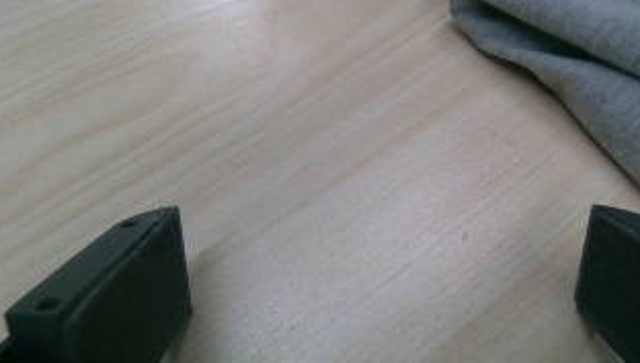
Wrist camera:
Please tell me the depth of point (429,58) as seen from the camera. In inches, please. Round it. Don't use digits.
Answer: five inches
What is the depth value of point (197,306) in inches? Round it. Don't use digits.
Answer: four inches
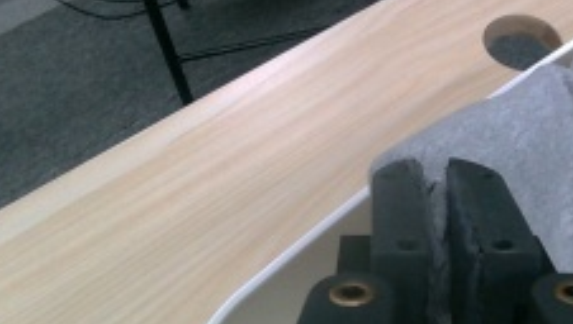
Please tell me the depth of point (130,269) as seen from the camera. In inches, please. Round it. Don't use digits.
Answer: eleven inches
What is the depth value of point (536,54) in inches? Round it. Don't use digits.
Answer: thirteen inches
